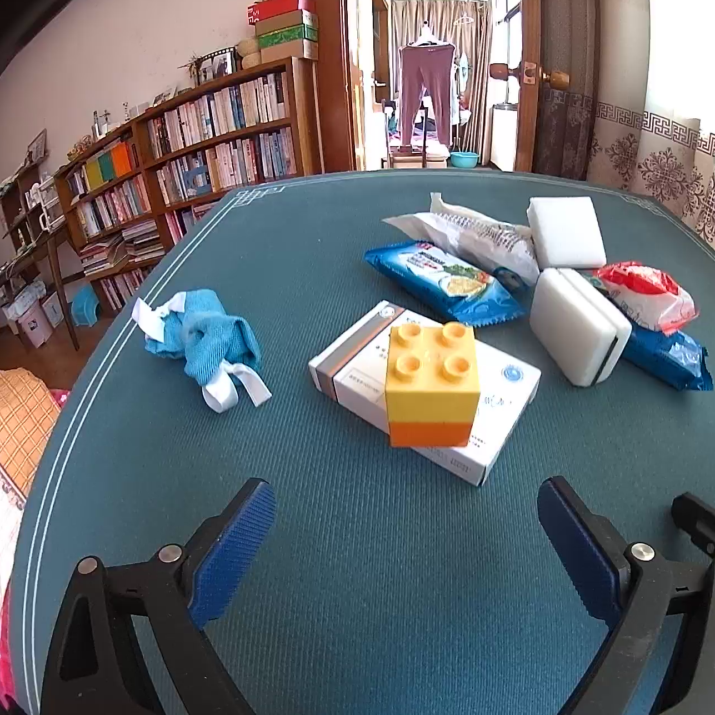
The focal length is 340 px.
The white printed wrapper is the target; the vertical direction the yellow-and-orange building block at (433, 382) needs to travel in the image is up.
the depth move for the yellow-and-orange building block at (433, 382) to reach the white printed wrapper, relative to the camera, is farther
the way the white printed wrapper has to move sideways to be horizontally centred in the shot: left.
